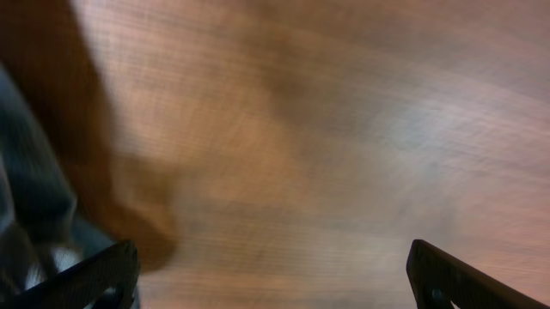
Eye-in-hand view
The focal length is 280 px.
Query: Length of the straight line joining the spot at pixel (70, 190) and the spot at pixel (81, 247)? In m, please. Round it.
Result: approx 0.03 m
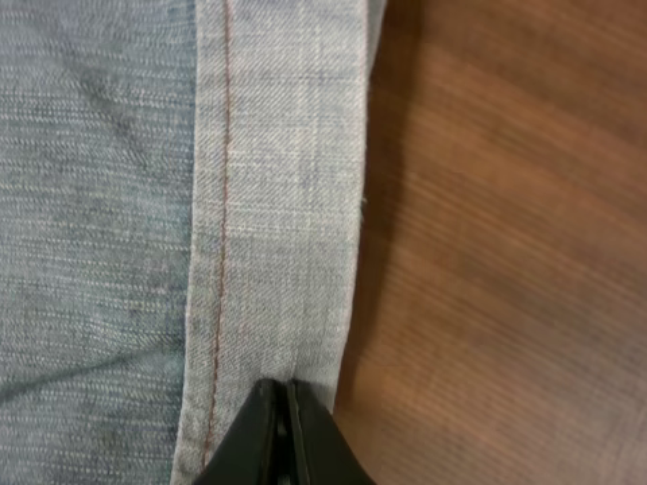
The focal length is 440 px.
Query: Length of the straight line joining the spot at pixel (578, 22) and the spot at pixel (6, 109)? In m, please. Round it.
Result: approx 0.12 m
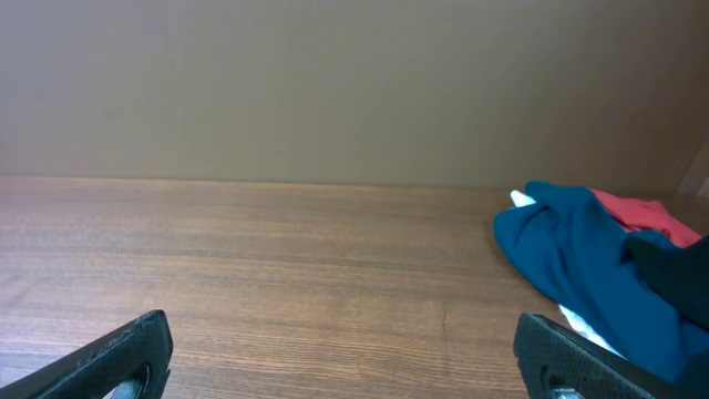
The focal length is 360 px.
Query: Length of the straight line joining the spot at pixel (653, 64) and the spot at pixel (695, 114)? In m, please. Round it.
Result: approx 0.11 m
